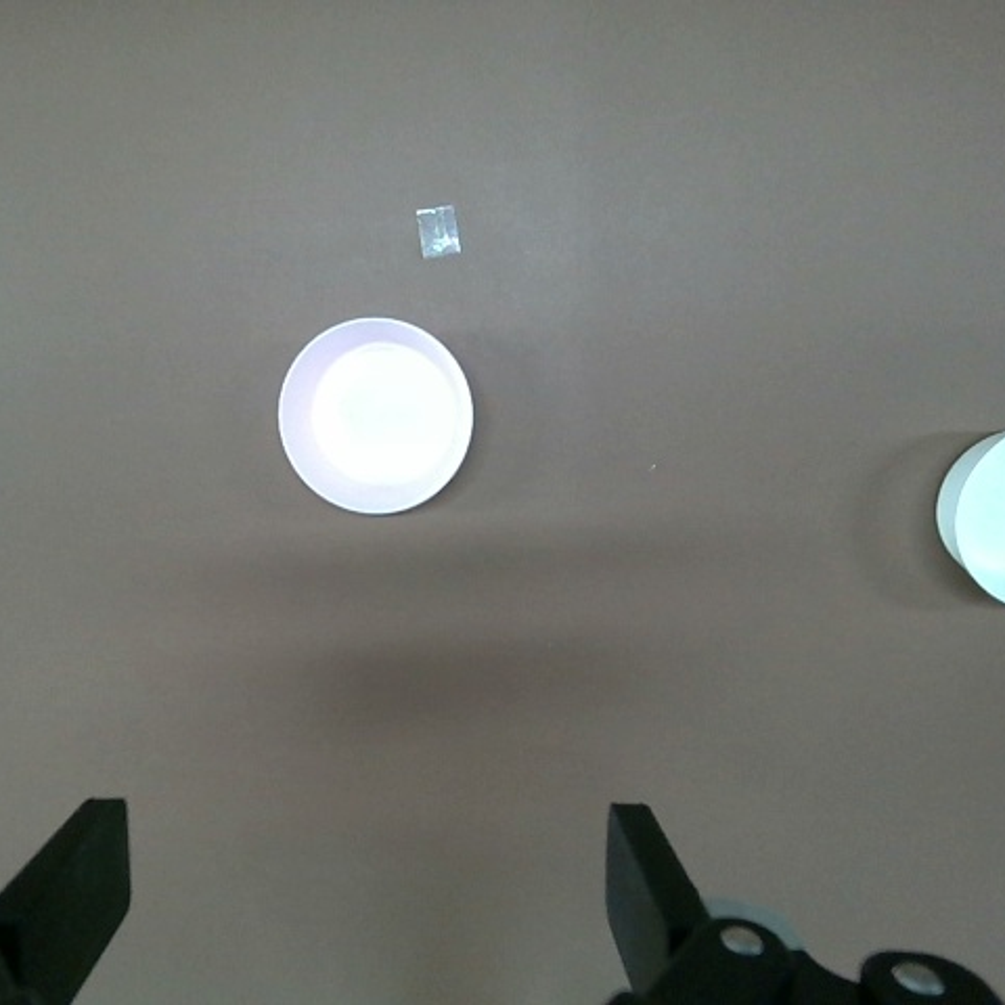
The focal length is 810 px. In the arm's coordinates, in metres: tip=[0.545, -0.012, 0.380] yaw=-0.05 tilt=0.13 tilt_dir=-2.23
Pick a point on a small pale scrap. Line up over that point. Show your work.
Small pale scrap: pixel (438, 220)
Spot straight below the gripper: (449, 493)
Offset right in the picture ≈ -0.006 m
Offset up in the picture ≈ 0.176 m
Picture right, in the arm's axes = (cos(yaw), sin(yaw)) = (cos(-0.05), sin(-0.05)) = (0.999, -0.050)
Picture up, in the arm's axes = (-sin(yaw), cos(yaw)) = (0.050, 0.999)
Move = offset right × picture right + offset up × picture up = -0.006 × (0.999, -0.050) + 0.176 × (0.050, 0.999) = (0.003, 0.176) m
Goal = tip + move = (0.545, -0.012) + (0.003, 0.176) = (0.548, 0.164) m
Distance to move = √(0.003² + 0.176²) = 0.176 m
Lined up already (within 0.02 m)? 0.176 ≥ 0.02, so no
